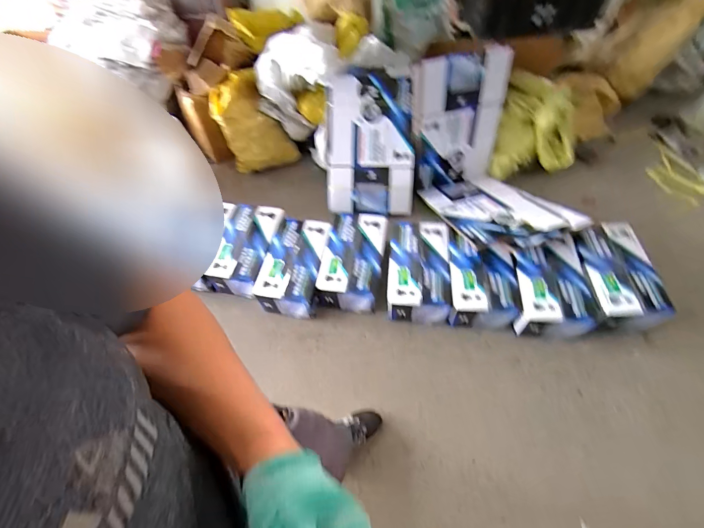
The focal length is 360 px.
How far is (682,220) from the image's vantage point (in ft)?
6.336

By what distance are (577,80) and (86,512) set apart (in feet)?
8.998

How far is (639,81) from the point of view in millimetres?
2051

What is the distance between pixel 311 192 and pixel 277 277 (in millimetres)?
676

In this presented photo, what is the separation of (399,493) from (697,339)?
1.768 m

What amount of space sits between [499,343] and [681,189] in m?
1.419

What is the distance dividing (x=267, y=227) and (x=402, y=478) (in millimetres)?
1101

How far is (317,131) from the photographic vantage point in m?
1.839

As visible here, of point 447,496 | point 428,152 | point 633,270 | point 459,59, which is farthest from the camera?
point 428,152

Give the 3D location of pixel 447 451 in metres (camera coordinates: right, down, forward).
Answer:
(0.330, 0.646, 1.230)

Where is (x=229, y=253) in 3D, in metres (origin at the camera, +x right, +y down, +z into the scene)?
(-0.520, -0.044, 1.513)

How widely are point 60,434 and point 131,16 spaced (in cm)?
224.0

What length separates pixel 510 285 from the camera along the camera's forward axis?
1411 mm

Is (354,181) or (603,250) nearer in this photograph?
(603,250)

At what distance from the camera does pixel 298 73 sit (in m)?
1.511

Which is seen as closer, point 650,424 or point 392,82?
point 650,424

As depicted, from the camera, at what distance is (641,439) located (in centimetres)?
119.8

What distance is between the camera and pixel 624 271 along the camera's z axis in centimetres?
138.3

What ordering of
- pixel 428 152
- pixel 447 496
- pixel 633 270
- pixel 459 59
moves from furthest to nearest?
pixel 428 152, pixel 459 59, pixel 633 270, pixel 447 496

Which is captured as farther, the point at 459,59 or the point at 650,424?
the point at 459,59

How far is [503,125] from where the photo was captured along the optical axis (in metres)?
1.813

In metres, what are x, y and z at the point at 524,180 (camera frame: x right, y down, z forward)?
(0.994, -0.481, 2.059)

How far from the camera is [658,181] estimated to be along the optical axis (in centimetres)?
187.5
